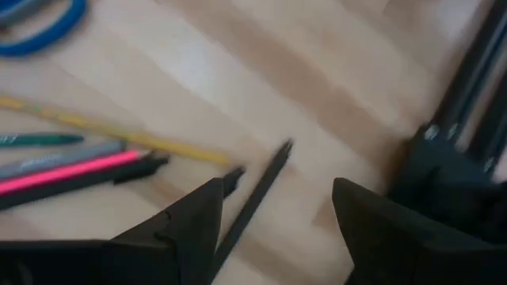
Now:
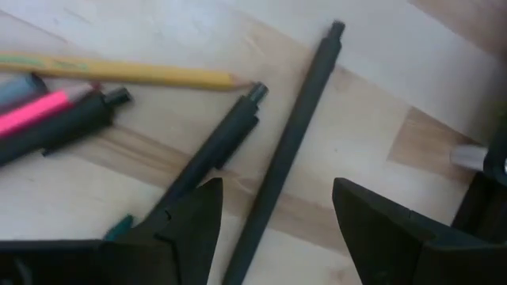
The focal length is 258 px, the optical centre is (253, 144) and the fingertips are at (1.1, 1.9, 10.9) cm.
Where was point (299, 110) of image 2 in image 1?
[261, 187]
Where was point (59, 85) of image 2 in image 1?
[132, 148]
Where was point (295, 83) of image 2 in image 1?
[260, 171]
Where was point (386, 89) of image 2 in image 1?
[314, 181]
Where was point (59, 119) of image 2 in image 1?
[129, 166]
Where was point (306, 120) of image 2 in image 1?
[264, 193]
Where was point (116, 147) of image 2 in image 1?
[154, 187]
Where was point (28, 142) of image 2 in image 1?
[107, 176]
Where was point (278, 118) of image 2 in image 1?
[247, 190]
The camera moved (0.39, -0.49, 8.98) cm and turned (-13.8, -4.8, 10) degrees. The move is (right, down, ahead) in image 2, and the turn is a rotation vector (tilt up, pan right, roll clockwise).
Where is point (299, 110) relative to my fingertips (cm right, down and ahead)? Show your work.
Same point in image 1: (261, 187)
Lens distortion: small, but there's too little parallax to triangulate reliably
Estimated depth: about 12.1 cm
Right of the camera = (x - centre x) * depth / focal length = (299 - 253) * 12.1 / 258 = 2.2 cm
Down from the camera = (y - centre y) * depth / focal length = (110 - 144) * 12.1 / 258 = -1.6 cm
Offset = (right, down, depth) - fingertips = (2.2, -1.6, 12.1) - (1.1, 1.9, 10.9) = (1.1, -3.5, 1.2) cm
Would the fingertips close on that exact spot? no
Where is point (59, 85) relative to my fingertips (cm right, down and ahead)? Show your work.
Same point in image 1: (132, 148)
Lens distortion: small
Corrected for the turn = (132, 148) rotated by (13.8, 4.8, -10) degrees = (153, 105)
Shift in x = 153 - 59 = 94 px
Pixels from centre = 153 - 253 = -100 px
Depth = (focal length * move right - pixels from centre * move ahead) / shift = (258 * 0.39 - (-100) * 8.98) / 94 = (100.62 - (-898)) / 94 = 998.62 / 94 = 10.6 cm
Right of the camera = (x - centre x) * depth / focal length = (59 - 253) * 10.6 / 258 = -8.0 cm
Down from the camera = (y - centre y) * depth / focal length = (85 - 144) * 10.6 / 258 = -2.4 cm
Offset = (right, down, depth) - fingertips = (-8.0, -2.4, 10.6) - (1.1, 1.9, 10.9) = (-9.1, -4.3, -0.3) cm
Would the fingertips close on that exact spot? no
